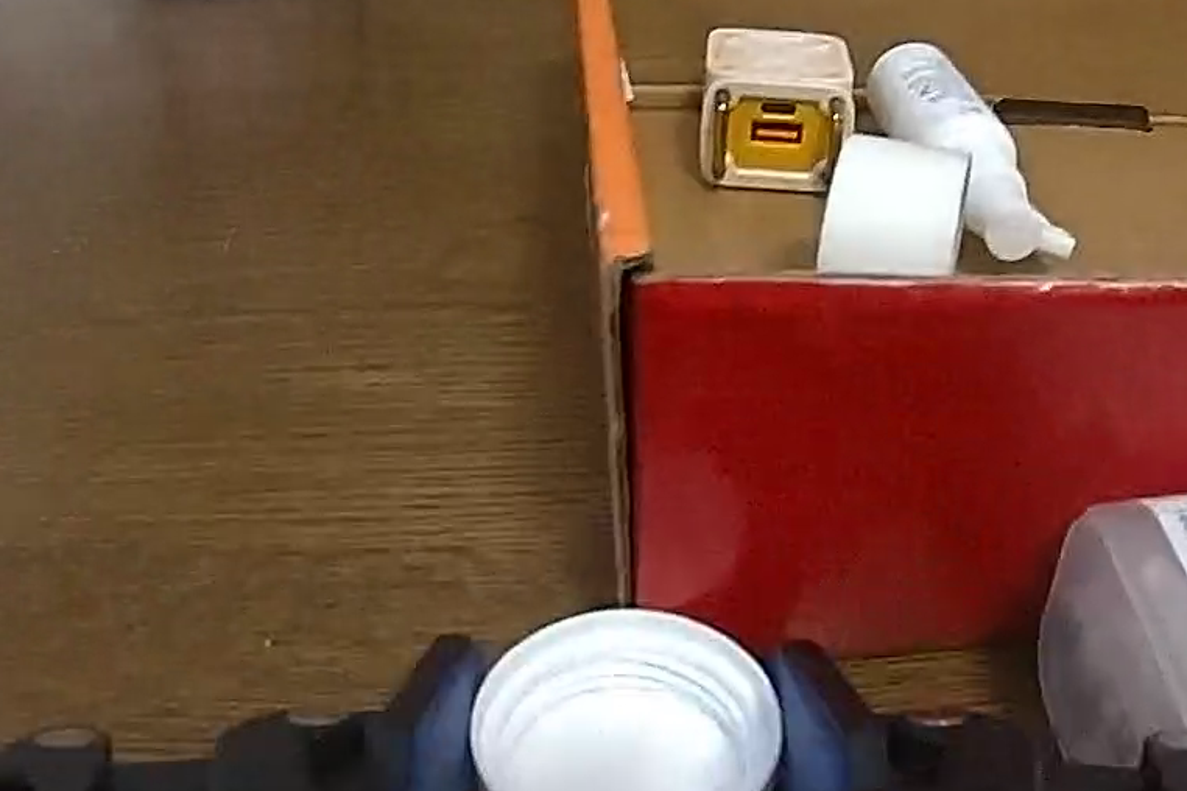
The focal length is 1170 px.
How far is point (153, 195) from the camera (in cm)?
31.3
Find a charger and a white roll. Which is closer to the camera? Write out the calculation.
Charger: pixel (778, 106), depth ~ 29.6 cm
White roll: pixel (891, 207), depth ~ 21.8 cm
Depths: 21.8 < 29.6
Closer to the camera: white roll
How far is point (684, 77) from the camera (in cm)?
35.2
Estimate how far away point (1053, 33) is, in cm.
34.9
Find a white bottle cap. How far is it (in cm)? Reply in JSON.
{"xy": [625, 751], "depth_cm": 12.7}
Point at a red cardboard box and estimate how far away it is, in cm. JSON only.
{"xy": [1106, 402], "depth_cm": 14.8}
